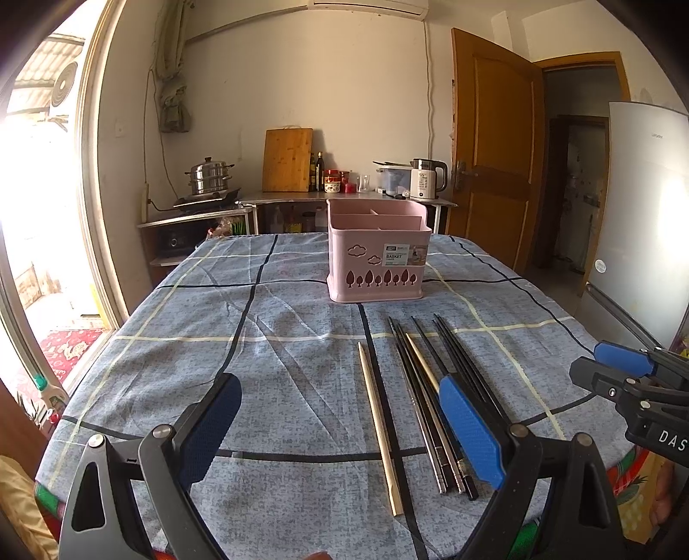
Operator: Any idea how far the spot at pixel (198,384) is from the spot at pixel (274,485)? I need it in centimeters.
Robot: 13cm.
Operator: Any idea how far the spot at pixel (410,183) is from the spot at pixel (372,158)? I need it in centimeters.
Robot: 36cm.
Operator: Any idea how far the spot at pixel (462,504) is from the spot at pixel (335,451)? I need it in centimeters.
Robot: 11cm.
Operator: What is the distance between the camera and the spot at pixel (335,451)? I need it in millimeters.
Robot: 184mm.
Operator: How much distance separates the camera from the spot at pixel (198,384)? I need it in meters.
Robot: 0.23m.
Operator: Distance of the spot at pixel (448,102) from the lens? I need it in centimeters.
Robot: 139cm.
